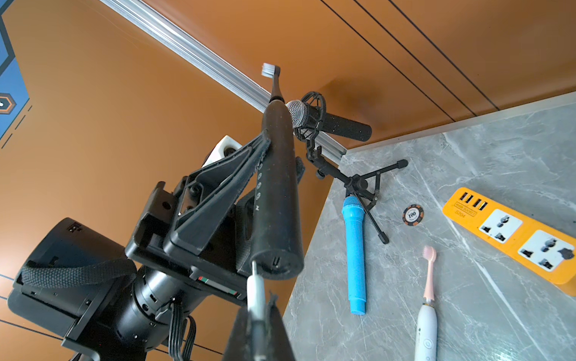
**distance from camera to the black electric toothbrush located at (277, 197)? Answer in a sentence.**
The black electric toothbrush located at (277, 197) sits 12.9 centimetres from the camera.

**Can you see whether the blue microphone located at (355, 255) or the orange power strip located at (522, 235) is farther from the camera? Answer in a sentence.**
Comparing how far the blue microphone located at (355, 255) and the orange power strip located at (522, 235) are from the camera, the farther is the blue microphone.

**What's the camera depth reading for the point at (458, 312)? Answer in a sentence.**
From the viewpoint of this photo, the point at (458, 312) is 38.5 centimetres away.

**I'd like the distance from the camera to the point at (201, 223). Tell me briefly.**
The depth at the point at (201, 223) is 14.8 centimetres.

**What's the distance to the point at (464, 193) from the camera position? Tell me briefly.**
The depth at the point at (464, 193) is 42.3 centimetres.

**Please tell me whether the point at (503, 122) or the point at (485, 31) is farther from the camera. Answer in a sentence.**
Comparing the point at (485, 31) and the point at (503, 122), the more distant object is the point at (503, 122).

